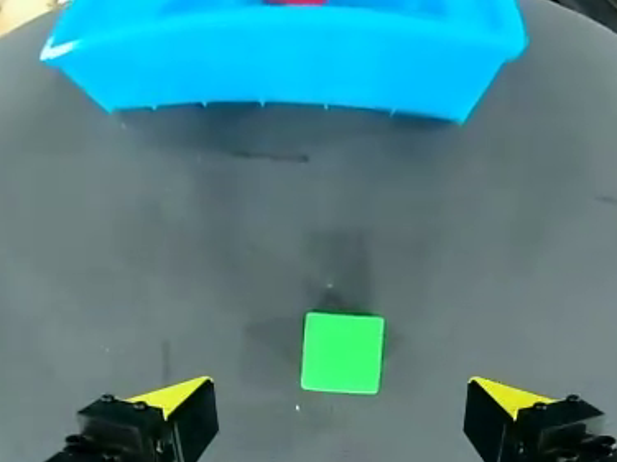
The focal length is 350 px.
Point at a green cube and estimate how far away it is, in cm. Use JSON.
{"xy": [341, 354], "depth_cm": 12.2}
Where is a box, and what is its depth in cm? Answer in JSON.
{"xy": [282, 41], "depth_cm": 11.5}
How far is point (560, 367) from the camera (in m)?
0.152
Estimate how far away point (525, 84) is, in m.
0.174
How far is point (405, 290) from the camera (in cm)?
15.4
